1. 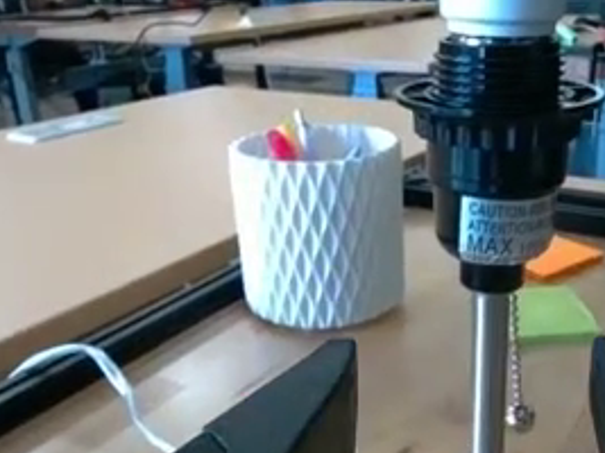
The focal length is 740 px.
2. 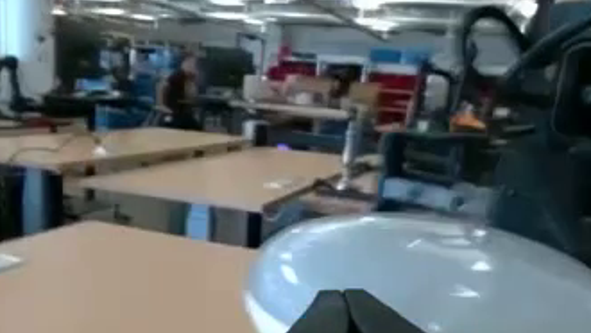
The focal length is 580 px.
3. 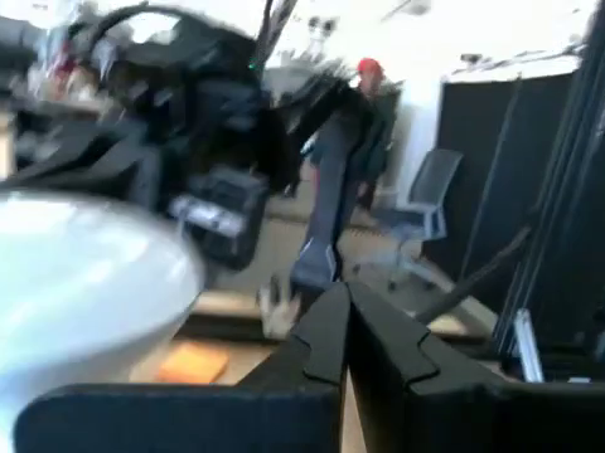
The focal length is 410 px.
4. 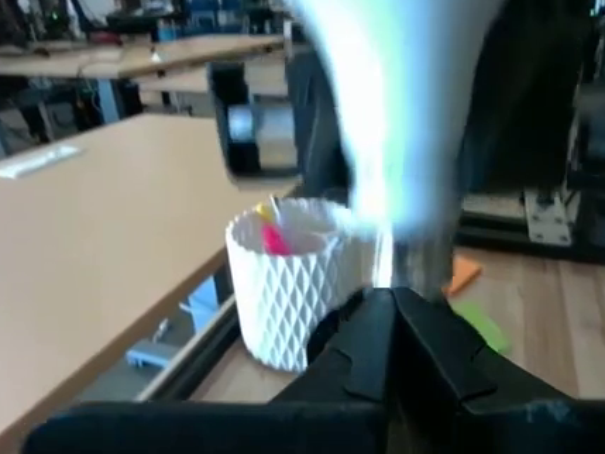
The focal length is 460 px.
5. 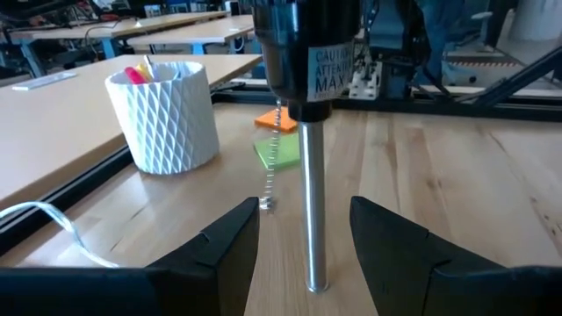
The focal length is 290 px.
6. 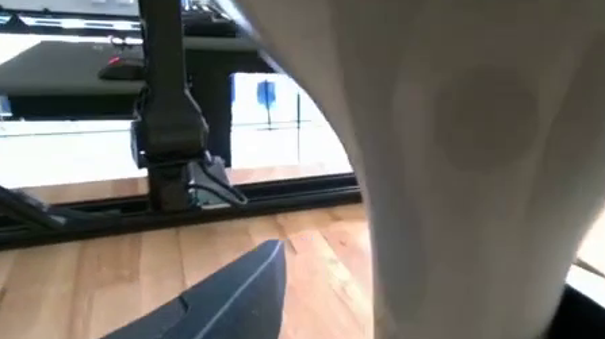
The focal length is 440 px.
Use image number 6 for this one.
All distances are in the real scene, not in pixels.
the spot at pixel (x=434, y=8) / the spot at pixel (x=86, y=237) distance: 58.4 cm
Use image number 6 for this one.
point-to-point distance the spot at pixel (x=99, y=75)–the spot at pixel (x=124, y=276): 47.1 cm
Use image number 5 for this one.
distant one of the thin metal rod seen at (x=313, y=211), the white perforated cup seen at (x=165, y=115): the white perforated cup
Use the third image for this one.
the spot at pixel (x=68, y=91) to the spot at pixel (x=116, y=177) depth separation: 415.8 cm
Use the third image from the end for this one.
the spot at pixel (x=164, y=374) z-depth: 40.9 cm
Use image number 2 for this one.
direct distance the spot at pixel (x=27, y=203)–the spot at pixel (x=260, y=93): 297.9 cm
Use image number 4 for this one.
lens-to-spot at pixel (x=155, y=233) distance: 73.1 cm
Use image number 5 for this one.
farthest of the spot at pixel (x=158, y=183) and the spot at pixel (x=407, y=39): the spot at pixel (x=407, y=39)
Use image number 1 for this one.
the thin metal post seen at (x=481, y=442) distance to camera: 22.6 cm
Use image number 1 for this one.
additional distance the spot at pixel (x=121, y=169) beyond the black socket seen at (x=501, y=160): 86.8 cm
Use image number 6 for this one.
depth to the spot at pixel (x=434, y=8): 4.8 cm
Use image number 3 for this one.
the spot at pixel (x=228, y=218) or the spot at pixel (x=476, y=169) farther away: the spot at pixel (x=476, y=169)
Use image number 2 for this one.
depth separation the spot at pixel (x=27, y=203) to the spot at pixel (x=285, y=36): 326.3 cm
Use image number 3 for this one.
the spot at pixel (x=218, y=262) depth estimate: 23.0 cm
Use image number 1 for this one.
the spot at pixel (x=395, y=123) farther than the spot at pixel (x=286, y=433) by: 114.6 cm
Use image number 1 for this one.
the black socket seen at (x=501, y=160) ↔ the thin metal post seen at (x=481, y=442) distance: 9.7 cm
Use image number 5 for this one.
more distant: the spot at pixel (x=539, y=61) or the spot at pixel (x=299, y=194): the spot at pixel (x=539, y=61)
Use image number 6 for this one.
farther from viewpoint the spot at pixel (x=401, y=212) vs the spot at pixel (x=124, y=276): the spot at pixel (x=124, y=276)
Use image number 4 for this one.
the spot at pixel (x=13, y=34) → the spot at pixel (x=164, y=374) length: 335.7 cm
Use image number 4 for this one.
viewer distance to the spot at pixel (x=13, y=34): 302.0 cm
